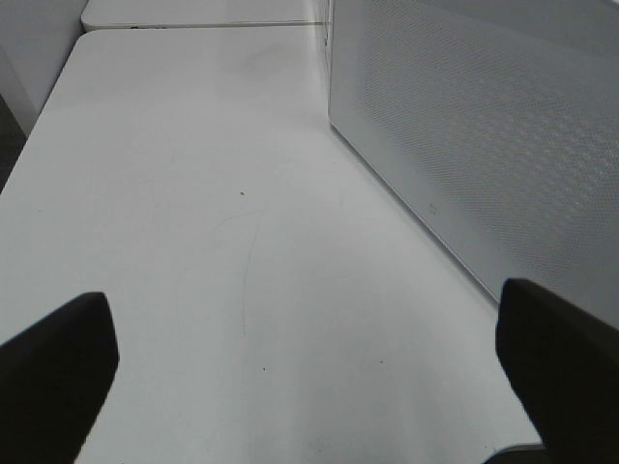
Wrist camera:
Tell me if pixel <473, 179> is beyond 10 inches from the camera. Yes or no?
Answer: yes
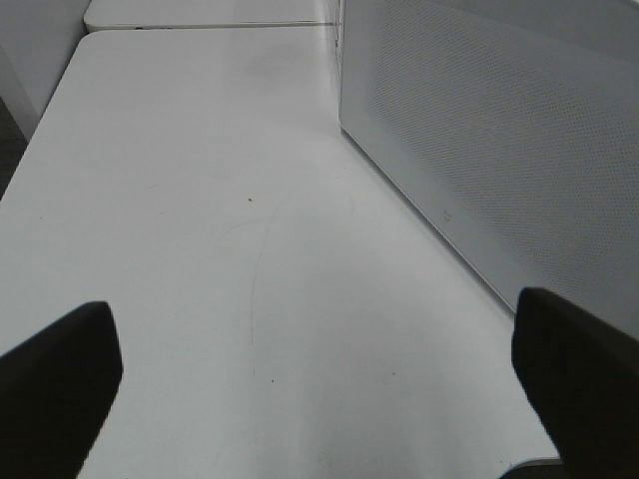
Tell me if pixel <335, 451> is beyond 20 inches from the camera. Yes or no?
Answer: no
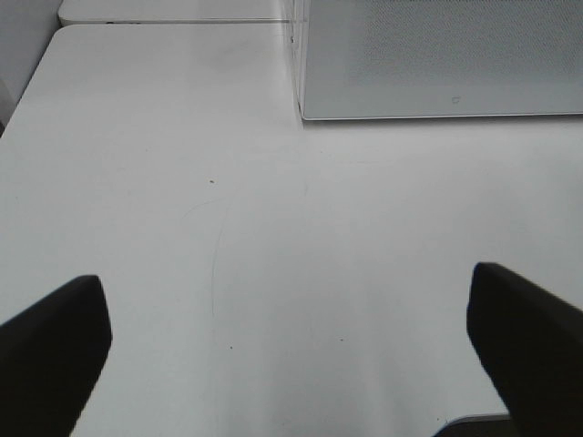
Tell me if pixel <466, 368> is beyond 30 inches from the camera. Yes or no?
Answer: no
